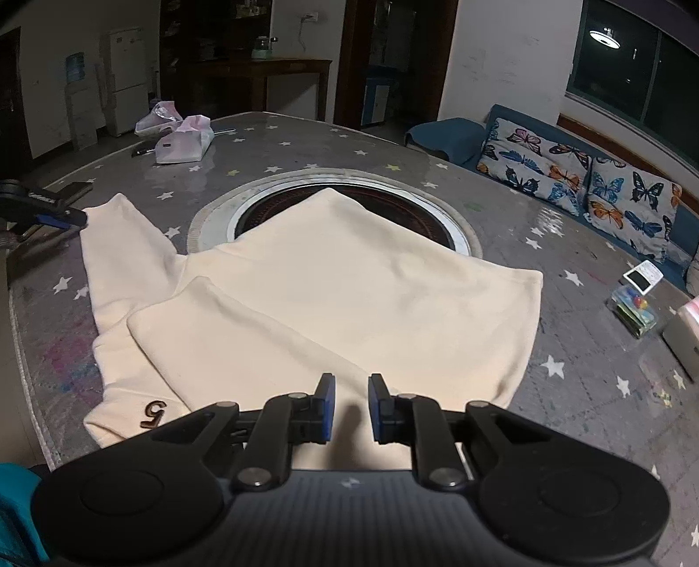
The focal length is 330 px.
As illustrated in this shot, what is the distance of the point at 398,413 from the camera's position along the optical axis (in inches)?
3.84

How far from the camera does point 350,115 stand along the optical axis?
8.446 feet

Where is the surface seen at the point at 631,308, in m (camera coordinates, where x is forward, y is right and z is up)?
(0.277, 0.333, -0.023)

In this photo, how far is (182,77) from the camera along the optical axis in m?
3.163

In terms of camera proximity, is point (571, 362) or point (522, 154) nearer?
point (571, 362)

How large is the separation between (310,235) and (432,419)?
0.270 m

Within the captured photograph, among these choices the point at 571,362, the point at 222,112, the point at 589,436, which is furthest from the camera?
the point at 222,112

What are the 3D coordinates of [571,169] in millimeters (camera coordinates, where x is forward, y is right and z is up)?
(1451, 1245, 664)

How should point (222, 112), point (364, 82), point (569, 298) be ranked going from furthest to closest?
point (222, 112) > point (364, 82) > point (569, 298)

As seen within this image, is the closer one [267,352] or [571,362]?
[267,352]

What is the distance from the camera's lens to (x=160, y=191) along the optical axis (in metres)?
0.394

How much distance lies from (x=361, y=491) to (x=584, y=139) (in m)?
2.380

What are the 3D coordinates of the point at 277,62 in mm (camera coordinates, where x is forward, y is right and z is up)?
(1842, -494, 1542)

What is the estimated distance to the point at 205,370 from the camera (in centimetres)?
18.5

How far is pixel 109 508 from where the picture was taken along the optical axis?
3.4 cm

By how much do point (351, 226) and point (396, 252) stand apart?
6.2cm

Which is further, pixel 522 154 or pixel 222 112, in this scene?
pixel 222 112

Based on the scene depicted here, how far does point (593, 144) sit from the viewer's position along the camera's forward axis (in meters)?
1.551

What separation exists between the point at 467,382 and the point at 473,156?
1.727m

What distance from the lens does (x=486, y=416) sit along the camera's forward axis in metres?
0.074

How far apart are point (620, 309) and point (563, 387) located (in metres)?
0.174

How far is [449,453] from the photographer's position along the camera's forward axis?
6.1 cm

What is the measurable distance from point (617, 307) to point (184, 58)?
4.744 meters
